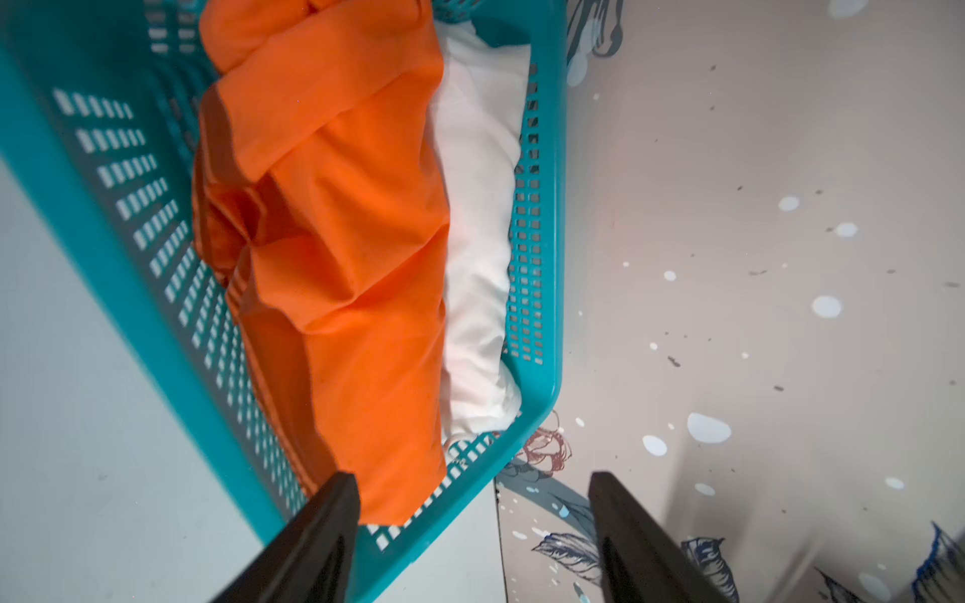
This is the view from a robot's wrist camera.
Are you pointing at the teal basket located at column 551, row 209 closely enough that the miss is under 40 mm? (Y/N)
N.
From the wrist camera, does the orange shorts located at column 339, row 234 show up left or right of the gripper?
Left for the orange shorts located at column 339, row 234.
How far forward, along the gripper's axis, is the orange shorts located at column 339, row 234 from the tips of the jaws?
102 mm in the pointing direction.
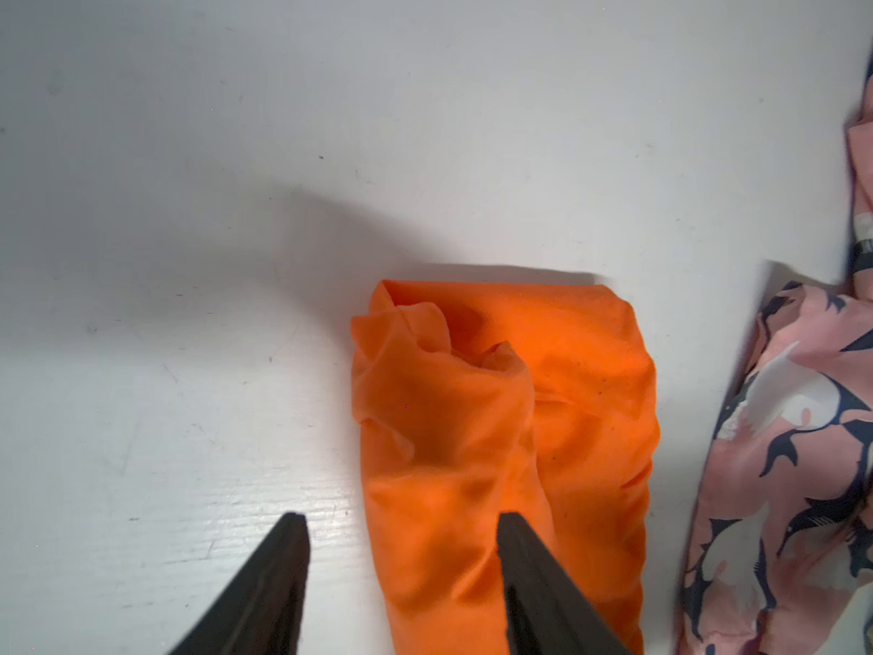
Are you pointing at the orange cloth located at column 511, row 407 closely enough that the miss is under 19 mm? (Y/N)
N.
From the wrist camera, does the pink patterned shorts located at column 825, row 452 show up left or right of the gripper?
Right for the pink patterned shorts located at column 825, row 452.
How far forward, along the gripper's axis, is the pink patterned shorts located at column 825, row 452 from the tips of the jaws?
159 mm in the pointing direction.
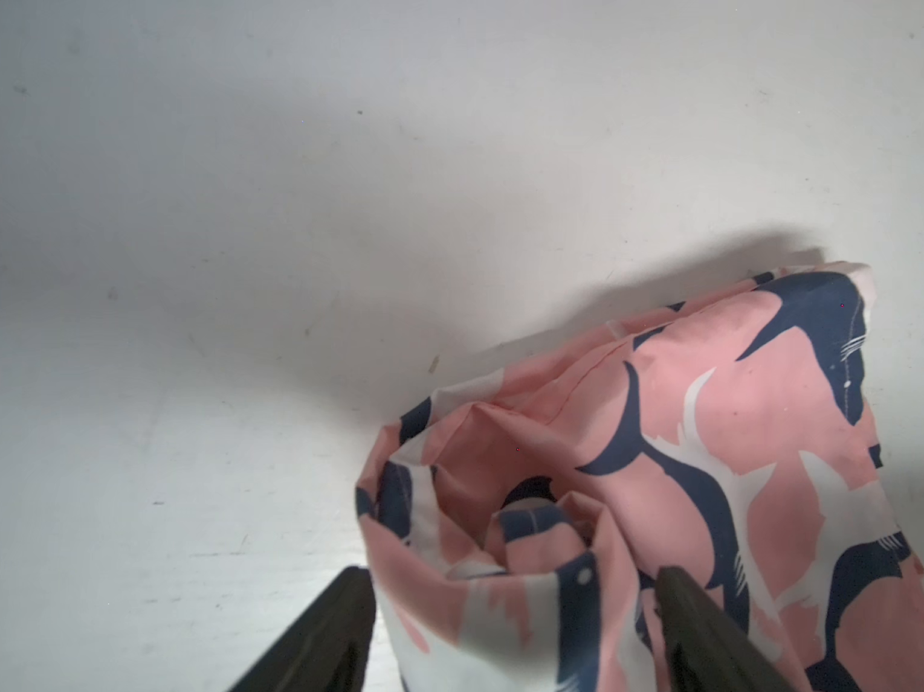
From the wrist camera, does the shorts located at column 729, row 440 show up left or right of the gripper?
Right for the shorts located at column 729, row 440.
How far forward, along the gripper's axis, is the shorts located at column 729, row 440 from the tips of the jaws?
90 mm in the pointing direction.
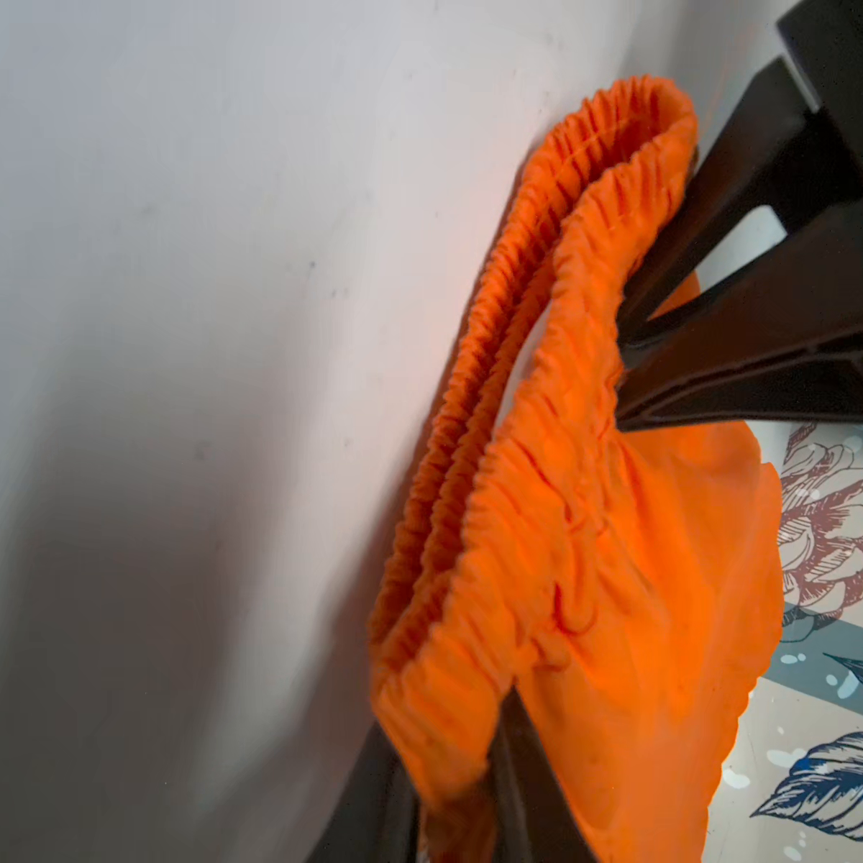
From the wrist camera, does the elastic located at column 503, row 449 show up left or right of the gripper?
Right for the elastic located at column 503, row 449.
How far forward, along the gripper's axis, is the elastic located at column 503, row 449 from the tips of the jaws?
19 mm in the pointing direction.
